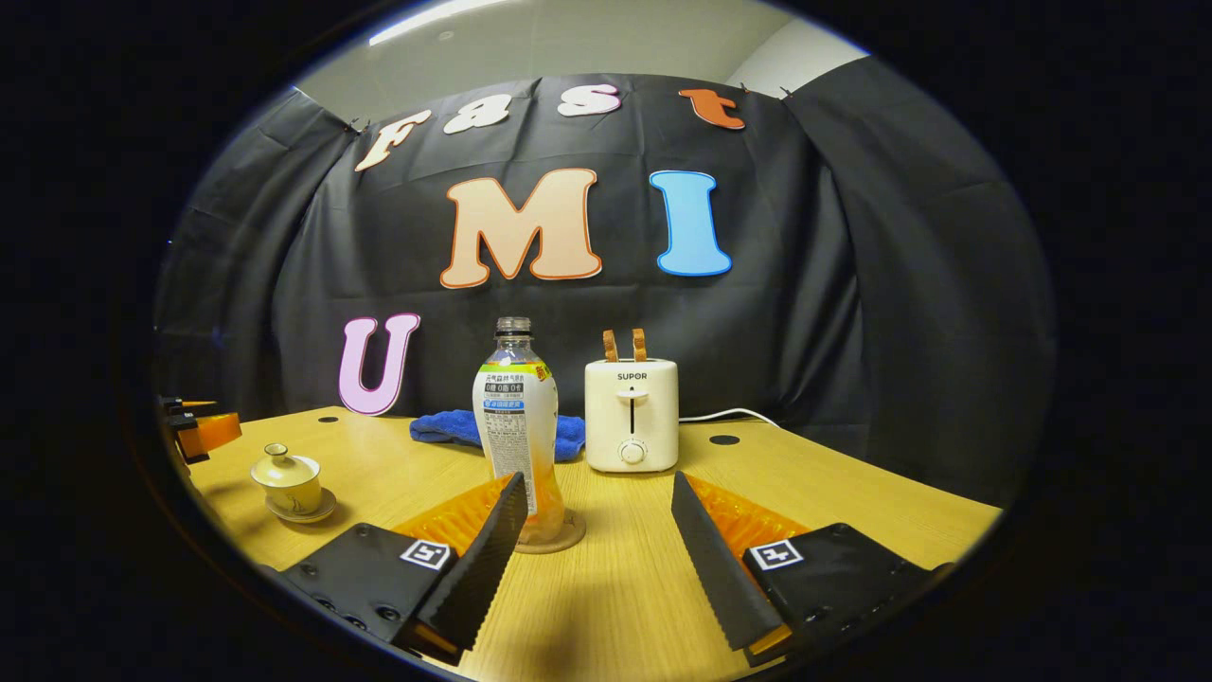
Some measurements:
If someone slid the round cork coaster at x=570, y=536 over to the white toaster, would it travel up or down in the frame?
up
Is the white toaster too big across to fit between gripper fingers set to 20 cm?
no
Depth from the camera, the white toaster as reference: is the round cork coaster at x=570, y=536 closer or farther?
closer
